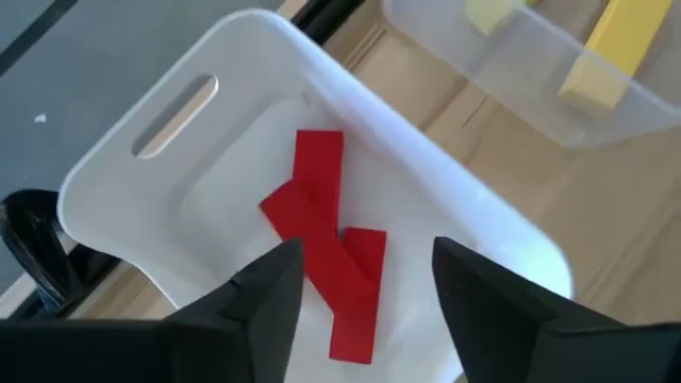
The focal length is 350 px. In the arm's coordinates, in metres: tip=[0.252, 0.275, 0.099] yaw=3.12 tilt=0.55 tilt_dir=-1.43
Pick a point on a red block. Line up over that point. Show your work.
Red block: at (342, 282)
Going straight down, the gripper lands at: (377, 257)
Error right in the picture ≈ -0.020 m
Error up in the picture ≈ -0.013 m
Picture right, in the arm's axes = (cos(yaw), sin(yaw)) = (cos(3.12), sin(3.12)) = (-1.000, 0.022)
Picture up, in the arm's axes = (-sin(yaw), cos(yaw)) = (-0.022, -1.000)
Move = error right * picture right + error up * picture up = -0.020 * (-1.000, 0.022) + (-0.013) * (-0.022, -1.000) = (0.020, 0.013) m
Goal = tip + move = (0.252, 0.275) + (0.020, 0.013) = (0.272, 0.288) m
Distance to move = sqrt(0.020^2 + 0.013^2) = 0.024 m
Lined up already (within 0.02 m)? 0.024 >= 0.02, so no
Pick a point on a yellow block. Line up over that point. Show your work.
Yellow block: at (594, 88)
Going straight down, the gripper lands at: (377, 257)
Error right in the picture ≈ 0.104 m
Error up in the picture ≈ 0.076 m
Picture right, in the arm's axes = (cos(yaw), sin(yaw)) = (cos(3.12), sin(3.12)) = (-1.000, 0.022)
Picture up, in the arm's axes = (-sin(yaw), cos(yaw)) = (-0.022, -1.000)
Move = error right * picture right + error up * picture up = 0.104 * (-1.000, 0.022) + 0.076 * (-0.022, -1.000) = (-0.106, -0.074) m
Goal = tip + move = (0.252, 0.275) + (-0.106, -0.074) = (0.146, 0.201) m
Distance to move = sqrt((-0.106)^2 + (-0.074)^2) = 0.129 m
Lined up already (within 0.02 m)? 0.129 >= 0.02, so no
